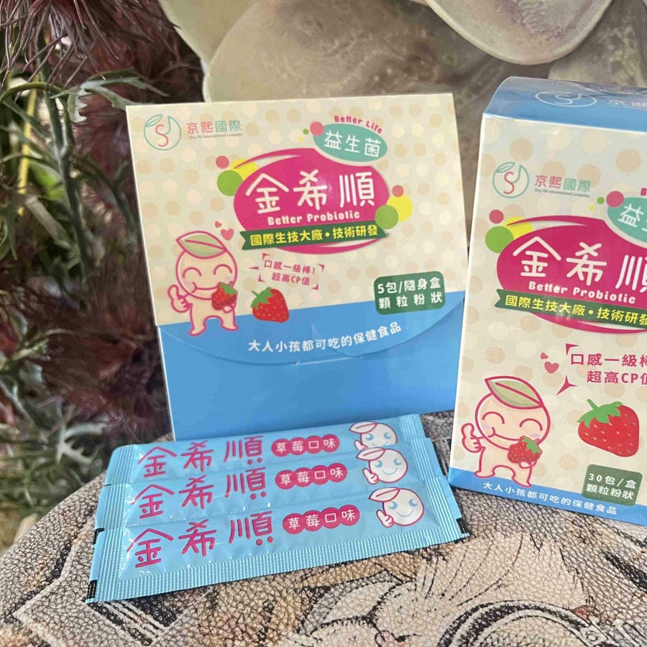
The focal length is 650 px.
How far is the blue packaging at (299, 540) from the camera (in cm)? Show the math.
Edges: (91, 566), (451, 514)
True span ≈ 11.6 cm
Span in pixels = √((451 - 91)² + (566 - 514)²) = 364 px
Depth = focal length × true span / span in pixels = 650 × 11.6 / 364 = 20.7 cm
